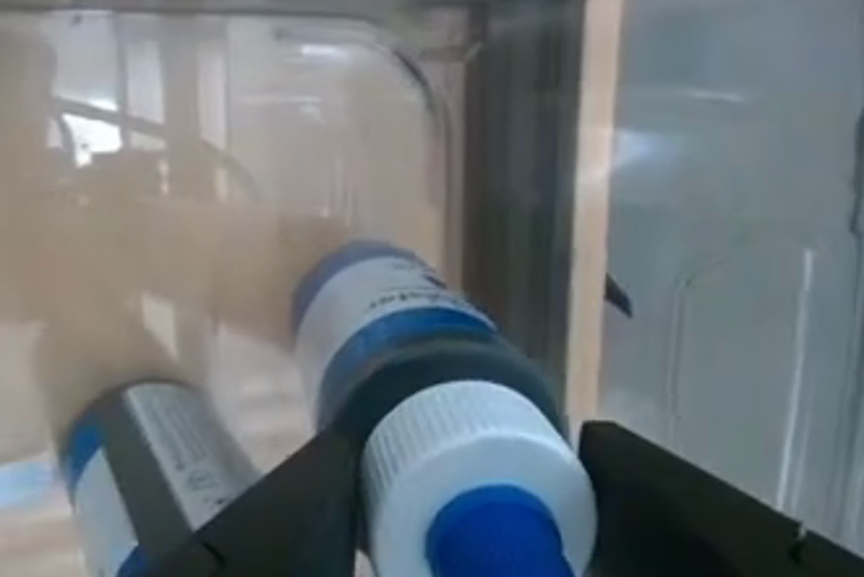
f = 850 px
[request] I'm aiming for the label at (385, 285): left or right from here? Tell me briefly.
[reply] For the label at (385, 285), it's left.
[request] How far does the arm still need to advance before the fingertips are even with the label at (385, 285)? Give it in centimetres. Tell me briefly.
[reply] 3.4 cm more.
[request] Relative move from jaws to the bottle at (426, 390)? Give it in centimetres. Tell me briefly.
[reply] Approximately 0.7 cm left, 1.1 cm up and 0.3 cm back.
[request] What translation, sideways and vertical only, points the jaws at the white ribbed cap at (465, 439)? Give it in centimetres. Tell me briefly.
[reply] Shift it 0.3 cm left and 1.1 cm up.
